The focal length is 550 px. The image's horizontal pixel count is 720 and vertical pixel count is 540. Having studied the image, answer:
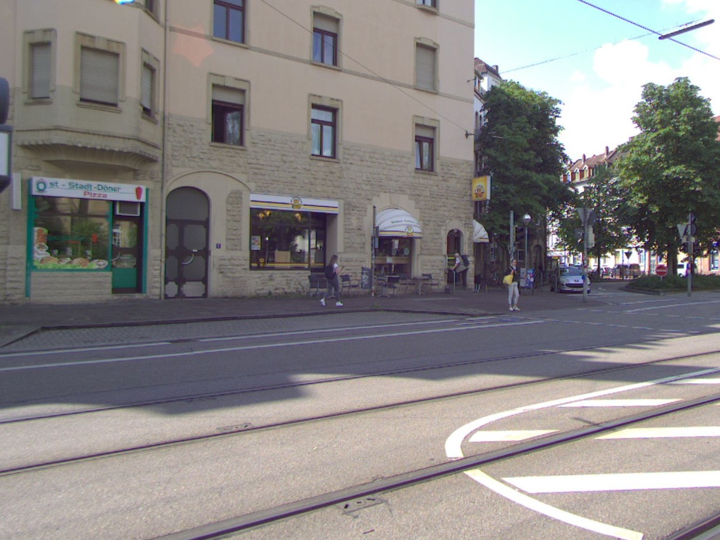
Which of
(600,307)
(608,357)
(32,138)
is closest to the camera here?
(608,357)

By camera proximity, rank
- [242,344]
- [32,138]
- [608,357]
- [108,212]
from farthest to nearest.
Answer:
[108,212], [32,138], [242,344], [608,357]

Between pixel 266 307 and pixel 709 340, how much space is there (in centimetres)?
1081

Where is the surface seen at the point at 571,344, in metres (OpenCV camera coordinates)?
(3.69, 1.25, 9.50)

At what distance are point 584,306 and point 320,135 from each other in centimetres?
1150

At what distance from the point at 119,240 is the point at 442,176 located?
1340 centimetres

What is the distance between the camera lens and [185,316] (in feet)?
46.3

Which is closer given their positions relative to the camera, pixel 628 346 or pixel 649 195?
pixel 628 346

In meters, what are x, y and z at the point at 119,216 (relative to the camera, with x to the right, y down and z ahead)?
(-7.58, -1.63, 17.65)

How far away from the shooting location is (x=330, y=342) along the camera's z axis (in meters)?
10.5

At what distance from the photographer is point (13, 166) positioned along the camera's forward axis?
15623mm

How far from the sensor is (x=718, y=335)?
1056cm

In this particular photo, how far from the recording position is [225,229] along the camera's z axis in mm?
19064

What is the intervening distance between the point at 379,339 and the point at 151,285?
999 centimetres

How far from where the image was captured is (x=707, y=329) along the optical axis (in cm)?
1159

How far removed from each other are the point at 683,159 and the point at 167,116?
3114 cm

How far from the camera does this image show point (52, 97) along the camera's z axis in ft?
50.1

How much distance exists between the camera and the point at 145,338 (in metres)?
11.7

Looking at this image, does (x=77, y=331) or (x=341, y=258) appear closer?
(x=77, y=331)

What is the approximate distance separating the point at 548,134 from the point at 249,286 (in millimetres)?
33610

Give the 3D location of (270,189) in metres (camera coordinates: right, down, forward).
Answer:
(-3.23, -2.79, 19.88)

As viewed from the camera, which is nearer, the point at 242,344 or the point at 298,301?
the point at 242,344

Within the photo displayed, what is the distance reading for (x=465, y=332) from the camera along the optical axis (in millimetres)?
11718
